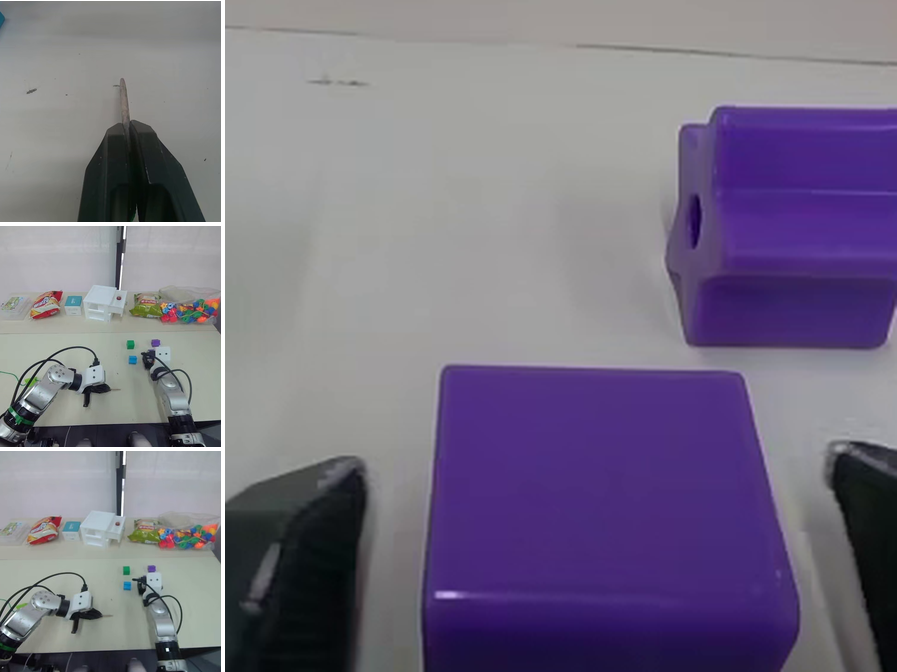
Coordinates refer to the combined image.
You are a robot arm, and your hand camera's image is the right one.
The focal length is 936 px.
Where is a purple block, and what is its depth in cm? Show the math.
Position in the image: (603, 563)
Edge pixels: (426, 571), (792, 579)
Size in the image = √((792 - 426)² + (579 - 571)²) = 366 px
Physical size ≈ 3.0 cm
Distance from the camera = focal length × physical size / size in the image = 936 × 3.0 / 366 = 7.7 cm
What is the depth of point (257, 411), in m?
0.124
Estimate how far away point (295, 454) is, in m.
0.118
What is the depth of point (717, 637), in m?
0.074
